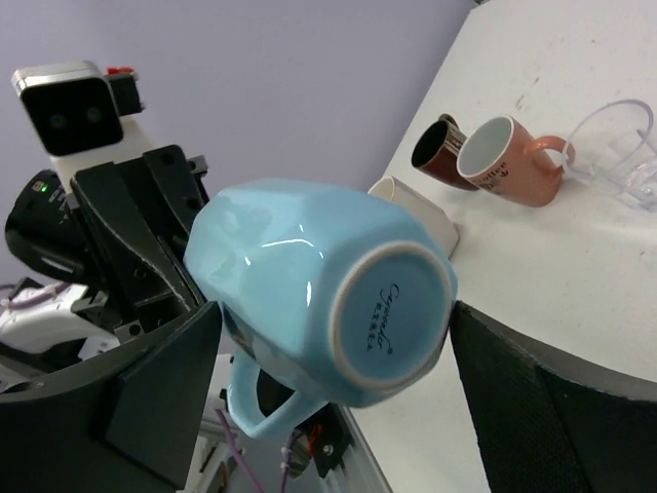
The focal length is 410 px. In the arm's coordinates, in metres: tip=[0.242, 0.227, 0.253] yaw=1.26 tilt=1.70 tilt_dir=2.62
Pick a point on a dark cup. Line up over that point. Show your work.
Dark cup: at (436, 149)
Spot straight below the gripper: right of the image
Gap right in the image ~ -0.005 m
Gap up in the image ~ 0.369 m
Image right, in the arm's axes = (cos(yaw), sin(yaw)) = (cos(1.26), sin(1.26)) = (0.306, 0.952)
Image up, in the arm's axes = (-sin(yaw), cos(yaw)) = (-0.952, 0.306)
Move = gap right * image right + gap up * image up = -0.005 * (0.306, 0.952) + 0.369 * (-0.952, 0.306) = (-0.353, 0.108) m
New position = tip + move = (0.242, 0.227) + (-0.353, 0.108) = (-0.111, 0.335) m
Length of the move = sqrt((-0.353)**2 + 0.108**2) = 0.369 m
Lined up to begin with (within 0.02 m)? 0.369 >= 0.02, so no
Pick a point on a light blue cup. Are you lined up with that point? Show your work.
Light blue cup: at (332, 285)
Spot straight below the gripper: right of the image
Gap right in the image ~ 0.027 m (measured in the arm's xy plane; from this camera angle, the point appears left of the landing spot)
Gap up in the image ~ -0.028 m
Image right, in the arm's axes = (cos(yaw), sin(yaw)) = (cos(1.26), sin(1.26)) = (0.306, 0.952)
Image up, in the arm's axes = (-sin(yaw), cos(yaw)) = (-0.952, 0.306)
Move = gap right * image right + gap up * image up = 0.027 * (0.306, 0.952) + (-0.028) * (-0.952, 0.306) = (0.035, 0.017) m
New position = tip + move = (0.242, 0.227) + (0.035, 0.017) = (0.277, 0.244) m
Length of the move = sqrt(0.035**2 + 0.017**2) = 0.039 m
Lined up (within 0.02 m)? 0.039 >= 0.02, so no
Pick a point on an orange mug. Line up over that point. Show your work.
Orange mug: at (503, 159)
Spot straight below the gripper: right of the image
Gap right in the image ~ 0.047 m (measured in the arm's xy plane; from this camera angle, the point appears left of the landing spot)
Gap up in the image ~ 0.228 m
Image right, in the arm's axes = (cos(yaw), sin(yaw)) = (cos(1.26), sin(1.26)) = (0.306, 0.952)
Image up, in the arm's axes = (-sin(yaw), cos(yaw)) = (-0.952, 0.306)
Move = gap right * image right + gap up * image up = 0.047 * (0.306, 0.952) + 0.228 * (-0.952, 0.306) = (-0.203, 0.115) m
New position = tip + move = (0.242, 0.227) + (-0.203, 0.115) = (0.039, 0.342) m
Length of the move = sqrt((-0.203)**2 + 0.115**2) = 0.233 m
Lined up to begin with (within 0.02 m)? 0.233 >= 0.02, so no
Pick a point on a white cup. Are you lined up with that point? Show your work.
White cup: at (388, 189)
Spot straight below the gripper: right of the image
Gap right in the image ~ -0.066 m
Gap up in the image ~ 0.322 m
Image right, in the arm's axes = (cos(yaw), sin(yaw)) = (cos(1.26), sin(1.26)) = (0.306, 0.952)
Image up, in the arm's axes = (-sin(yaw), cos(yaw)) = (-0.952, 0.306)
Move = gap right * image right + gap up * image up = -0.066 * (0.306, 0.952) + 0.322 * (-0.952, 0.306) = (-0.327, 0.036) m
New position = tip + move = (0.242, 0.227) + (-0.327, 0.036) = (-0.085, 0.263) m
Length of the move = sqrt((-0.327)**2 + 0.036**2) = 0.329 m
Lined up (within 0.02 m)? 0.329 >= 0.02, so no
